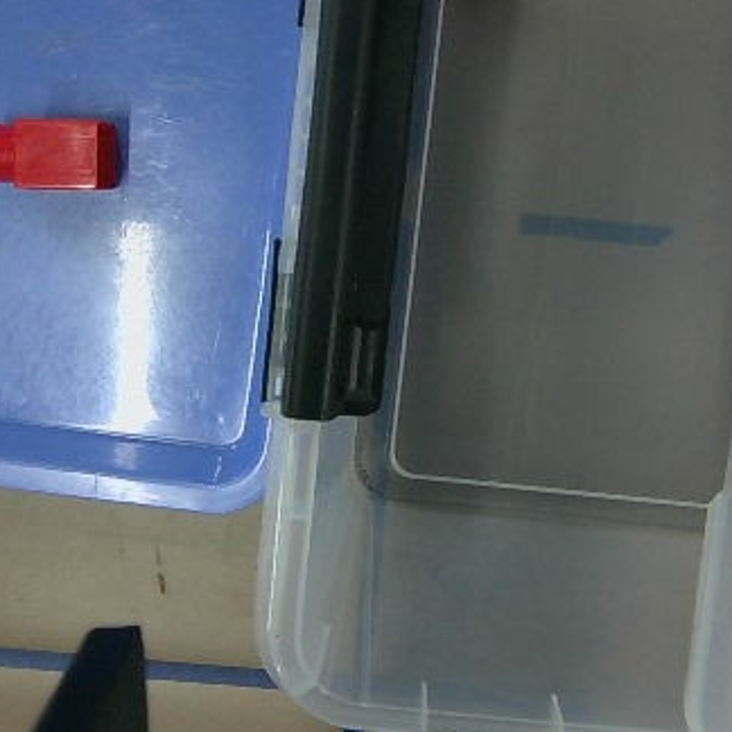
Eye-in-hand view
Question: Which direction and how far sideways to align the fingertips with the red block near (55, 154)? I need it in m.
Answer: Around 0.161 m left.

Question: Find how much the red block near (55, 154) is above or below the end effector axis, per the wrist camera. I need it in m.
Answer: Moving 0.072 m up aligns it.

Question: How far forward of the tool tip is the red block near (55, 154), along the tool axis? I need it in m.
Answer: Estimated 0.312 m.

